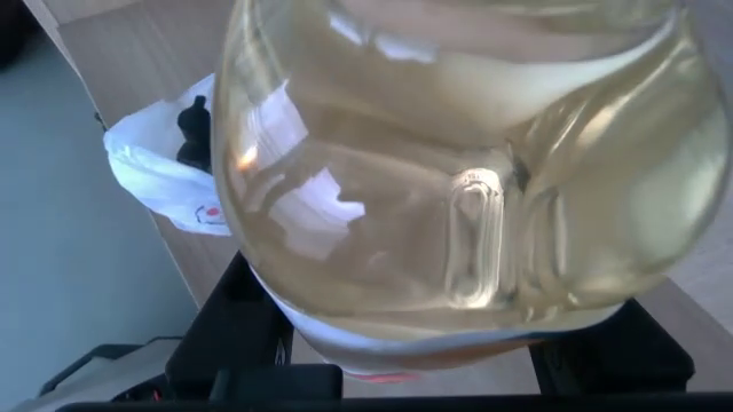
**Quick one: depth of point (x=146, y=230)? Tell me briefly.**
That's 1181mm.

**For my depth test, please say which of point (x=125, y=144) and point (x=696, y=337) is the farther object. Tell me briefly.**
I think point (x=696, y=337).

**How far is it from point (x=125, y=144) over to point (x=157, y=85)? Tell me briefly.**
approx 231mm

**Tell me whether point (x=75, y=258) is closer to the camera than point (x=157, y=85). (yes/no)**
No

